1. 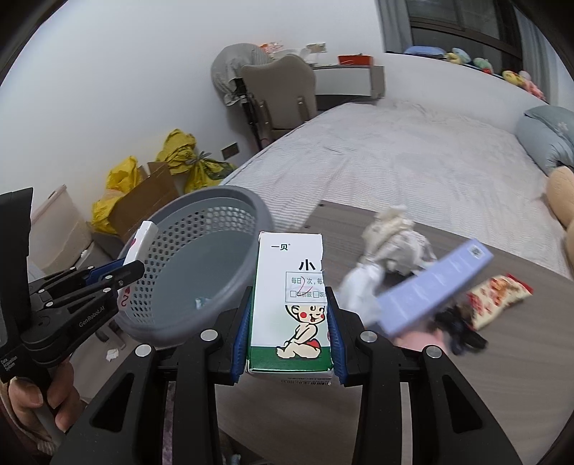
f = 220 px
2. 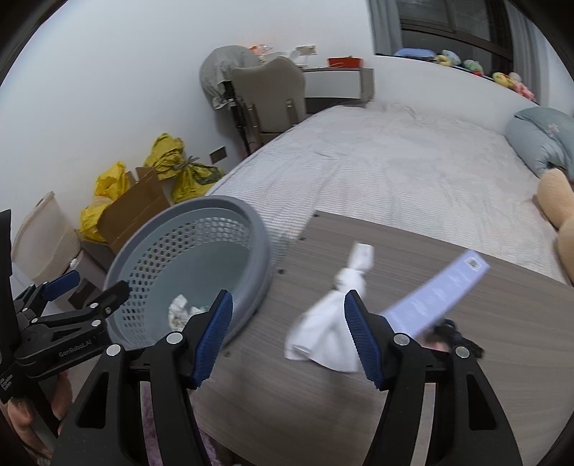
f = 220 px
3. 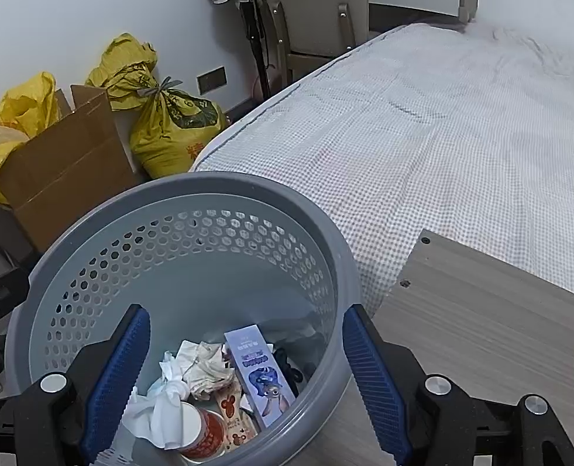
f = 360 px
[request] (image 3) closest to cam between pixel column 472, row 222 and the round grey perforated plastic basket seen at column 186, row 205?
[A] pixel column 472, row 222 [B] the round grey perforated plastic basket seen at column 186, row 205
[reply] [B] the round grey perforated plastic basket seen at column 186, row 205
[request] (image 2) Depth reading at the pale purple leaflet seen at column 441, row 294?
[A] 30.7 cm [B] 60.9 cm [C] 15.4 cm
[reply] [C] 15.4 cm
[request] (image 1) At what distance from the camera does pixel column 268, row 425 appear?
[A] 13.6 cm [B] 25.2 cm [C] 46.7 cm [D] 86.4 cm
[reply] [A] 13.6 cm
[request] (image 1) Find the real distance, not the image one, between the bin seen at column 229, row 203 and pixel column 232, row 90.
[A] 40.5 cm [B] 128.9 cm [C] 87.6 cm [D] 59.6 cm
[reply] [B] 128.9 cm
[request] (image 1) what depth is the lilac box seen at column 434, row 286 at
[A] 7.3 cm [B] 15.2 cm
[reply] [B] 15.2 cm
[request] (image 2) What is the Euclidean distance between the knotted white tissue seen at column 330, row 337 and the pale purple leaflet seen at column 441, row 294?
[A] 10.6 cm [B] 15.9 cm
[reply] [A] 10.6 cm
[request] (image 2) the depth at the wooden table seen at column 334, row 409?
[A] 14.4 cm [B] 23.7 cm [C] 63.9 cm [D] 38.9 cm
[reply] [A] 14.4 cm
